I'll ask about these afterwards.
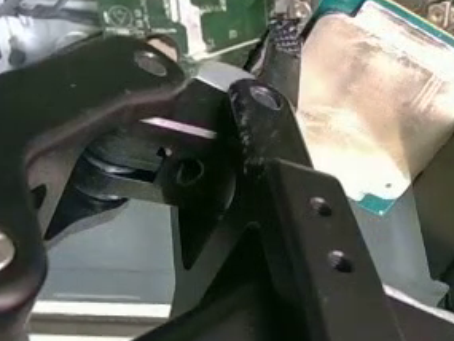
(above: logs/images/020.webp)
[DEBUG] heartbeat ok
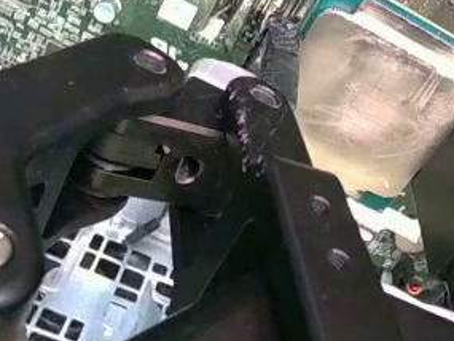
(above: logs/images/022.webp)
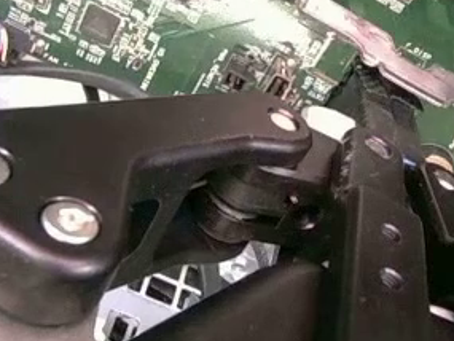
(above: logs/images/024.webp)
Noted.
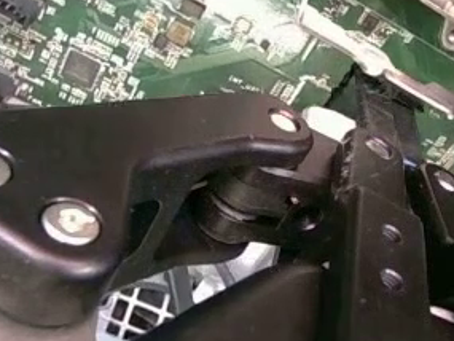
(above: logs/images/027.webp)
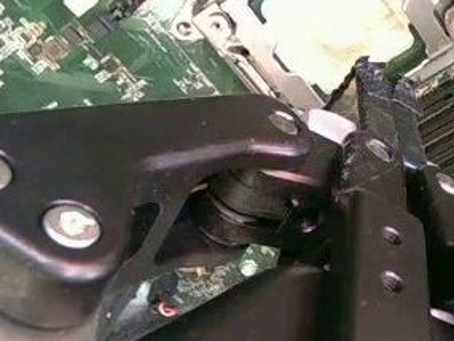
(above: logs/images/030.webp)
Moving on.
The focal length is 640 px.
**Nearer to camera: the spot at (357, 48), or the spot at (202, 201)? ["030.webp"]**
The nearer one is the spot at (202, 201).

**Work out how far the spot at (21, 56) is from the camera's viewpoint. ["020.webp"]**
That's 39 centimeters.

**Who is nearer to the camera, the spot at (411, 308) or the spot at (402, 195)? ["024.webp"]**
The spot at (411, 308) is closer to the camera.

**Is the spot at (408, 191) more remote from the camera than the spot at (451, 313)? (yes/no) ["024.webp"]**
yes

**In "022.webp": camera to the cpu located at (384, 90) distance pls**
The camera is 14 centimeters from the cpu located at (384, 90).

